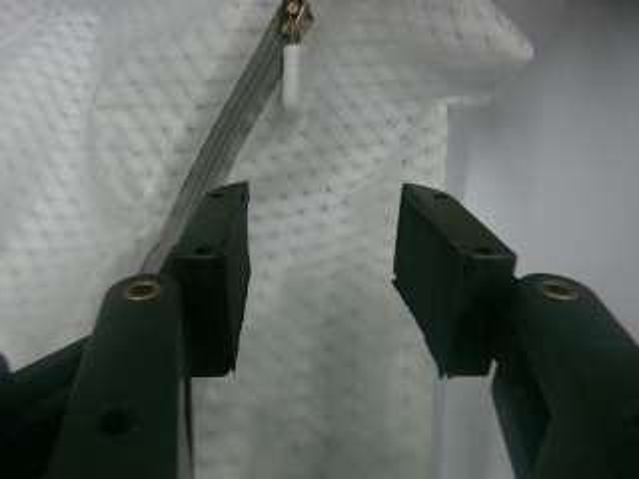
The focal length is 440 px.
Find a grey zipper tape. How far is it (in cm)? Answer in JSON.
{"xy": [216, 140], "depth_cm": 12.9}
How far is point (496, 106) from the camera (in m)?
0.166
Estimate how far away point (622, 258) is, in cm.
13.7
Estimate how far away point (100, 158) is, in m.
0.140
